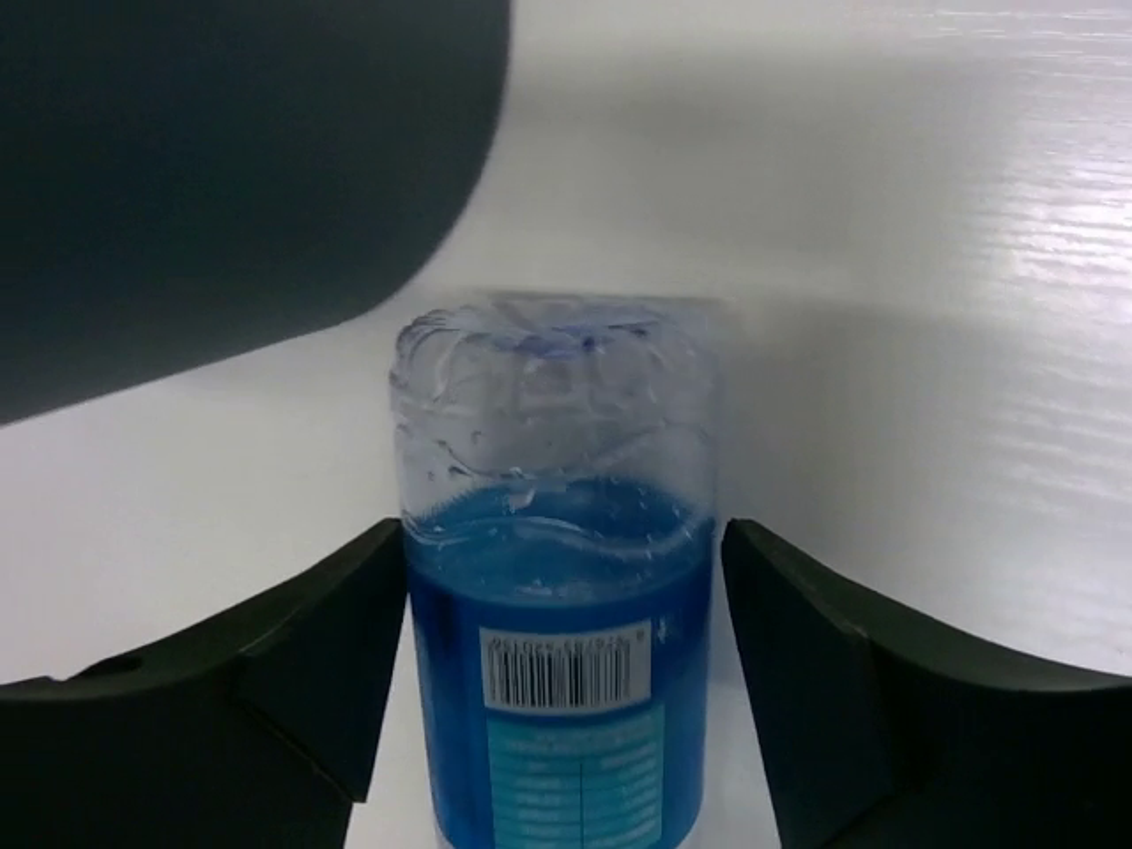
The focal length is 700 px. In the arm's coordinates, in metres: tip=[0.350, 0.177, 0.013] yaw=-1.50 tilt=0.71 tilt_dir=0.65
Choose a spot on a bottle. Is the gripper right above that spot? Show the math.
Bottle: pixel (565, 708)
Spot straight below the gripper: (565, 534)
Offset right in the image ≈ 0.015 m
Offset up in the image ≈ -0.019 m
Image right, in the arm's axes = (cos(yaw), sin(yaw)) = (cos(-1.50), sin(-1.50)) = (0.071, -0.997)
Image up, in the arm's axes = (-sin(yaw), cos(yaw)) = (0.997, 0.071)
Move = offset right × image right + offset up × image up = 0.015 × (0.071, -0.997) + (-0.019) × (0.997, 0.071) = (-0.018, -0.016) m
Target = tip + move = (0.350, 0.177) + (-0.018, -0.016) = (0.332, 0.161) m
Distance to move = √((-0.018)² + (-0.016)²) = 0.024 m
Lined up (within 0.02 m)? 0.024 ≥ 0.02, so no
